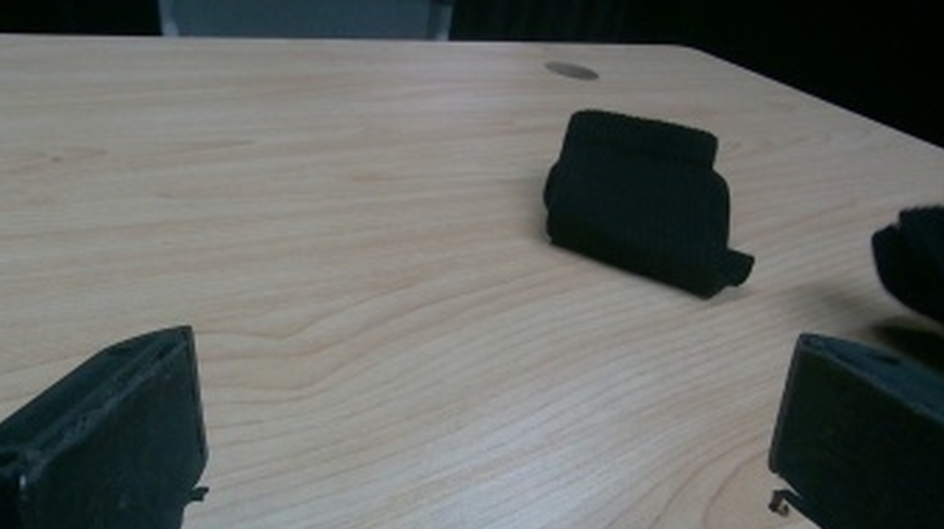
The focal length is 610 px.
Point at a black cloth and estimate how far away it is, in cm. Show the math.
Position in the image: (633, 196)
Opposite edges: (559, 163), (727, 222)
Apparent span = √((727 - 559)² + (222 - 163)²) = 178 px
Actual span ≈ 7.9 cm
Depth = focal length · actual span / apparent span = 610 · 7.9 / 178 = 27.1 cm
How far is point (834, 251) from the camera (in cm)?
31.9
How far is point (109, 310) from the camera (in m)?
0.197
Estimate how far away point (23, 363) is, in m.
0.173
